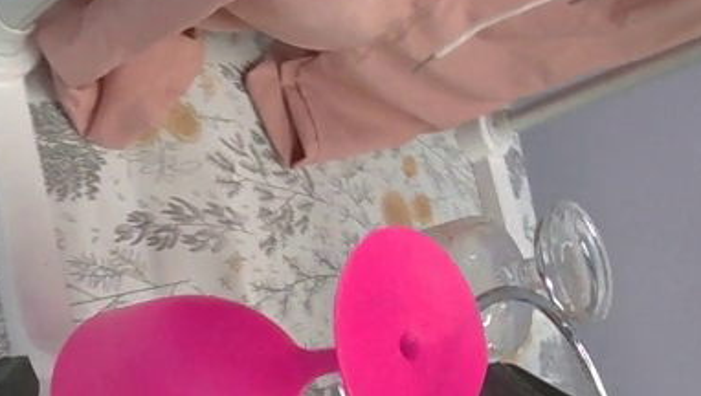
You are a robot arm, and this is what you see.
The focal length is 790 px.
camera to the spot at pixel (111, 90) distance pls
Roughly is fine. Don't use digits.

forty-five centimetres

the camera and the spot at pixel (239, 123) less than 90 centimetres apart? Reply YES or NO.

YES

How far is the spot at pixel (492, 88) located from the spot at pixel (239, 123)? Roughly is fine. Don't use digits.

twenty-one centimetres

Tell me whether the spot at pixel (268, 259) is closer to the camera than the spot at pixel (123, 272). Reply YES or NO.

NO

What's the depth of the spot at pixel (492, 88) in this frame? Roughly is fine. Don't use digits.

sixty-four centimetres

